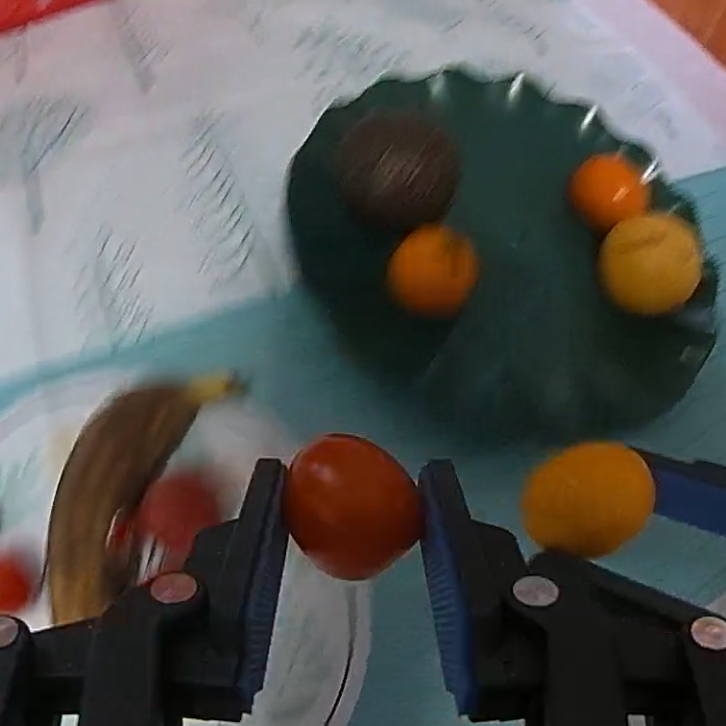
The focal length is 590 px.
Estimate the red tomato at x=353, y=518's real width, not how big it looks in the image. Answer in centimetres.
~2.6 centimetres.
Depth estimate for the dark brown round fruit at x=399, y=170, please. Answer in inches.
~10.3 inches.
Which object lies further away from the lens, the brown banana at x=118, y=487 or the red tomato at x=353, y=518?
The brown banana.
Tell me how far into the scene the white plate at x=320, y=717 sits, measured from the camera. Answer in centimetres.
~19.5 centimetres.
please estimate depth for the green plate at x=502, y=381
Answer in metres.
~0.260 metres.
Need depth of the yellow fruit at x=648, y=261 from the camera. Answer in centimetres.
~25.8 centimetres.
